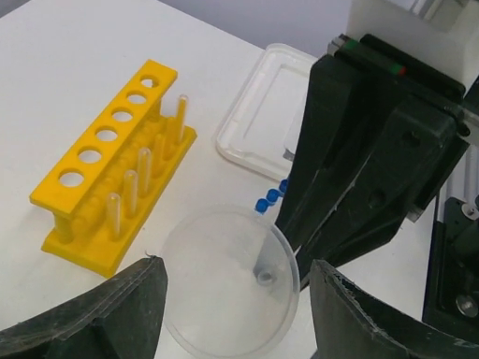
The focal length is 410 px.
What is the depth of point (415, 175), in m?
0.171
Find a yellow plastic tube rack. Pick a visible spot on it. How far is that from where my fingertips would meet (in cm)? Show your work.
Where the fingertips would meet: pixel (235, 265), depth ~ 14.9 cm
Yellow plastic tube rack: pixel (101, 188), depth ~ 39.7 cm
Forward = object depth - fingertip depth = 39.7 - 14.9 = 24.8 cm
Right of the fingertips ~ -13.9 cm
Down from the fingertips ~ -4.8 cm
Distance = sqrt(forward**2 + right**2 + down**2) = sqrt(24.8**2 + (-13.9)**2 + (-4.8)**2) = 28.8 cm
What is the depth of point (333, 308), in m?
0.104
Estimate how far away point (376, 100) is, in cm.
17.7
